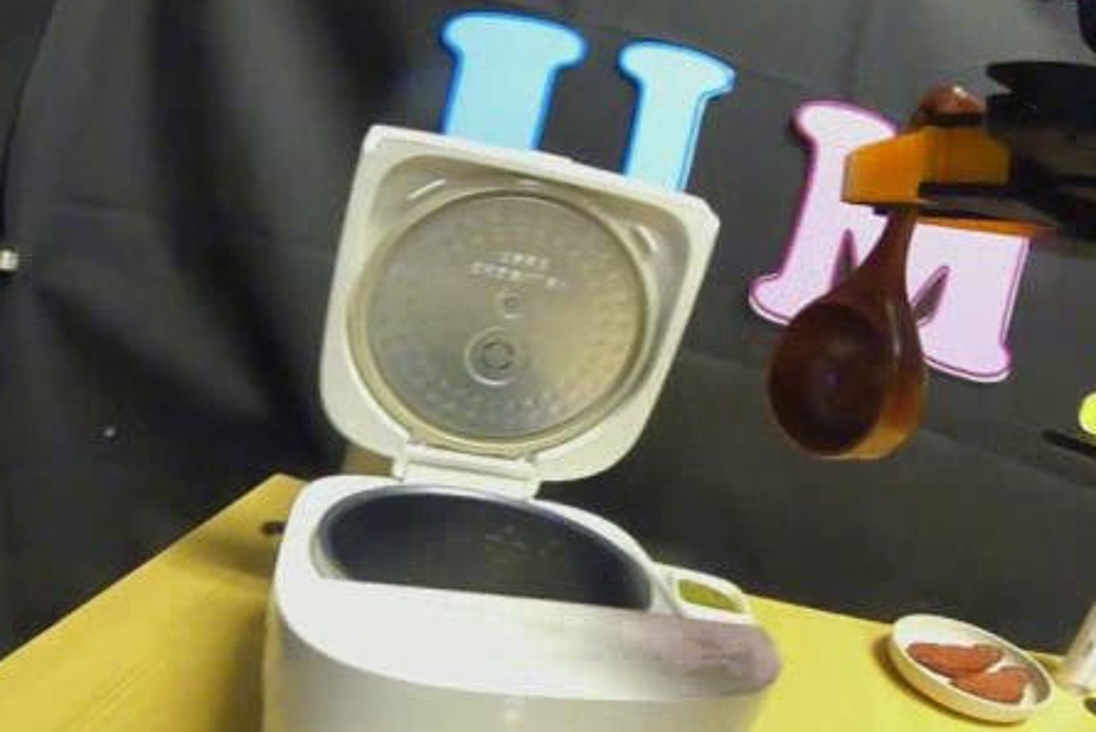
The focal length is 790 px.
To pick up the lid near (515, 255), how wide is it across?
1. 49 centimetres 2. 23 centimetres
2

closer one? the white rice cooker / the lid near (515, 255)
1. the lid 2. the white rice cooker
2

